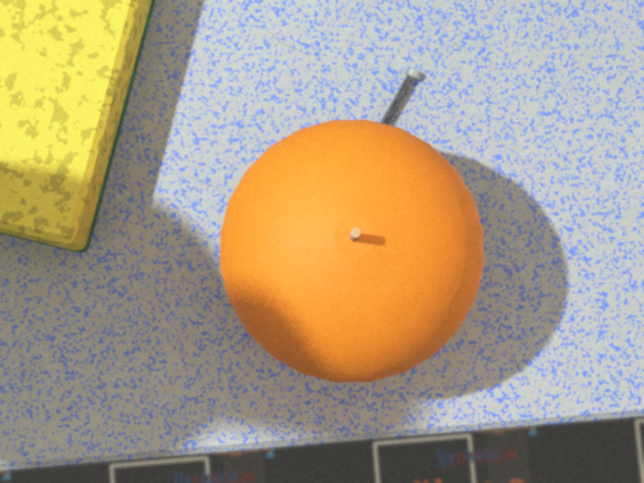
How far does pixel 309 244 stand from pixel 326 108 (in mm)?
84

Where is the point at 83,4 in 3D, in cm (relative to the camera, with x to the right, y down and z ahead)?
(-7.0, -6.9, 42.2)

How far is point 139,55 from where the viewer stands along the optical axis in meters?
0.447

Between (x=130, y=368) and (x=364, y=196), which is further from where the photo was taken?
(x=130, y=368)

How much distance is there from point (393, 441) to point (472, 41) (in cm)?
84.3

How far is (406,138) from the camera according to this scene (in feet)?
1.297

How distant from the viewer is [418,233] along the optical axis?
0.377 m

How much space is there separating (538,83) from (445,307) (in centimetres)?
9.9

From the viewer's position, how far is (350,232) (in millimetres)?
365

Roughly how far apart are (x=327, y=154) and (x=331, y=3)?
0.085 metres

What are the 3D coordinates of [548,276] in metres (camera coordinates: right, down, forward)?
(0.069, 0.011, 0.443)

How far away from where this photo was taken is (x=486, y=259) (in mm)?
443

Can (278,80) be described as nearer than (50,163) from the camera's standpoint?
No

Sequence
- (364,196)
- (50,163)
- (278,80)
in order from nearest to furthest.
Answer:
(364,196), (50,163), (278,80)

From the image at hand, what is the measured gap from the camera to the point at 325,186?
378mm

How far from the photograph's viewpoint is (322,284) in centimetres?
37.5

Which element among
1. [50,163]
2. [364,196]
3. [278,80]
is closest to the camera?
[364,196]

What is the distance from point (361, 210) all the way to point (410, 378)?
0.082 m

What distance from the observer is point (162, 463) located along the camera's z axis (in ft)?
4.124

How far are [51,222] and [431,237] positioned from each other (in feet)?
0.369

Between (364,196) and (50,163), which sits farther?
(50,163)

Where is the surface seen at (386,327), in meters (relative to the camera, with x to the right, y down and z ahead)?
(0.017, 0.023, 0.379)

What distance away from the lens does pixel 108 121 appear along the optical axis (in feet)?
1.387
